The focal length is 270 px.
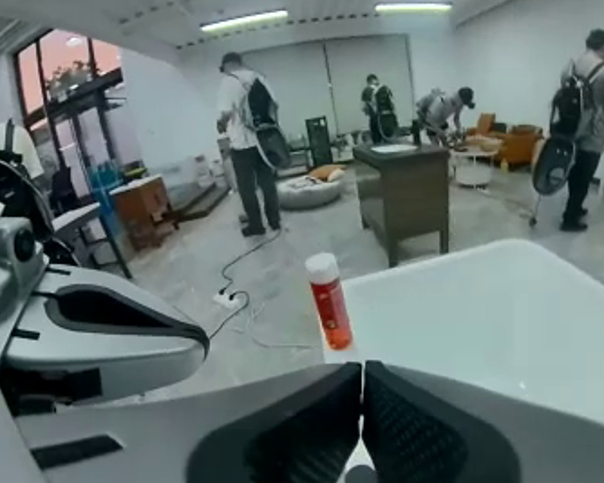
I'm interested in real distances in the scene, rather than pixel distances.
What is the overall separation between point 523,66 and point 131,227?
5771 mm

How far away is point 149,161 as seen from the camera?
526.8cm

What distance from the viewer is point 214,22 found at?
11.039 ft

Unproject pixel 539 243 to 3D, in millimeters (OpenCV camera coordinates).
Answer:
(1783, 25, 1584)

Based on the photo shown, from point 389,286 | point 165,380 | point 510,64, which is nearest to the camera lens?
point 165,380

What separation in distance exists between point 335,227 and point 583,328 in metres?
2.260

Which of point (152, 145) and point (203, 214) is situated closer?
point (203, 214)

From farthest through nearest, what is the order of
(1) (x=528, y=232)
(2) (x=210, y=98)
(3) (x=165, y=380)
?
(2) (x=210, y=98) > (1) (x=528, y=232) > (3) (x=165, y=380)

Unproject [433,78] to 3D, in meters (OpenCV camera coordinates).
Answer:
(2.406, -3.201, 4.394)

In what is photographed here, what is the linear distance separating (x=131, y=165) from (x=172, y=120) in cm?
131.8

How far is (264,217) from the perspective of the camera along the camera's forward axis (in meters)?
3.042

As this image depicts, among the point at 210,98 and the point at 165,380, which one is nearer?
the point at 165,380

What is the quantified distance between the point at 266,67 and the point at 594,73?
16.206ft

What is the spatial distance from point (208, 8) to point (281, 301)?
378.8 centimetres

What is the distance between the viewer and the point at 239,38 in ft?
14.263

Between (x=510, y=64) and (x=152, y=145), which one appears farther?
(x=152, y=145)

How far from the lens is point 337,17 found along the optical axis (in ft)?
13.381

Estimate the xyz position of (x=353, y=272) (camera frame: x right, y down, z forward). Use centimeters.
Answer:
(35.4, 21.7, 188.5)

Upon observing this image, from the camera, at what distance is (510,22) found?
102.66 inches

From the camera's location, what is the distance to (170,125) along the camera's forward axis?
4987mm

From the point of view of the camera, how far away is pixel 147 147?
514.8cm

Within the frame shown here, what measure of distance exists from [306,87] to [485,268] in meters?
5.010

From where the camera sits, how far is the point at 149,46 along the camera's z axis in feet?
11.611
